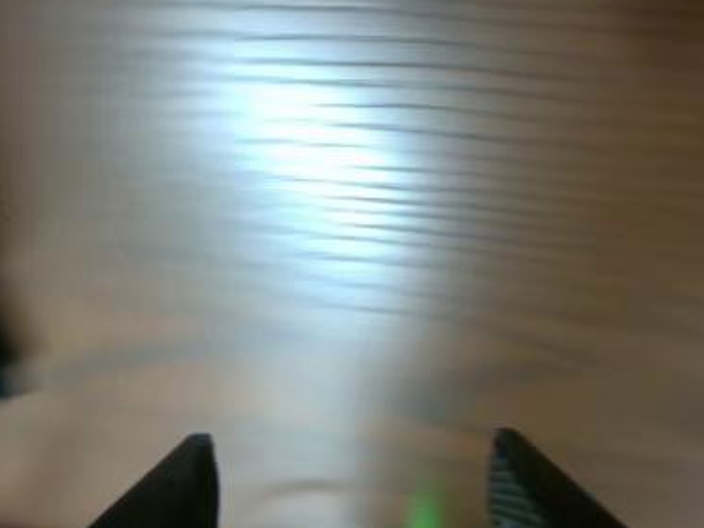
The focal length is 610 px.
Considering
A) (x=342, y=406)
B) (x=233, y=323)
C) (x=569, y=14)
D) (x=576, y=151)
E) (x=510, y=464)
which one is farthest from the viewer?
(x=342, y=406)

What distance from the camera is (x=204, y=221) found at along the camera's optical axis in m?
0.170

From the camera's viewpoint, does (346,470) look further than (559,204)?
Yes

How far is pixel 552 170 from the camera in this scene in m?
0.146

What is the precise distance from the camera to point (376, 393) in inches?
8.43

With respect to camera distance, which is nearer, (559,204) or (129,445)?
(559,204)

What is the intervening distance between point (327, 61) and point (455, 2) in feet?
0.098

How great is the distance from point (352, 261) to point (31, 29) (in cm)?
9.7

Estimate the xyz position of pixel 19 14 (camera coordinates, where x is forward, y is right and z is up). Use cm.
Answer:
(13.5, -7.4, 5.6)

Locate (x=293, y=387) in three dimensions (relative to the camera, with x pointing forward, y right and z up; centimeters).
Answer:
(21.9, -2.1, -4.4)

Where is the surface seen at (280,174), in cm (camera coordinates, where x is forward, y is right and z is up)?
(15.6, -1.8, 2.3)

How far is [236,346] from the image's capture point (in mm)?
206

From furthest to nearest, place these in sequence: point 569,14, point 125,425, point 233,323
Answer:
point 125,425, point 233,323, point 569,14

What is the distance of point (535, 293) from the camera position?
17.3 centimetres

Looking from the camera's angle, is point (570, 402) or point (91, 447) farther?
point (91, 447)

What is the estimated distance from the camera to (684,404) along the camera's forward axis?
19.8 centimetres

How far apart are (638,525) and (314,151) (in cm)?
21.4

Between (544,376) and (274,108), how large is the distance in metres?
0.121

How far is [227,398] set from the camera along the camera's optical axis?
22.8 centimetres

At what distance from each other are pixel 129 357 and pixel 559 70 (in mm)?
169

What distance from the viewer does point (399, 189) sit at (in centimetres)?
15.5

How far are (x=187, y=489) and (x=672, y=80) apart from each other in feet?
0.398

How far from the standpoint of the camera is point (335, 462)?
250 mm
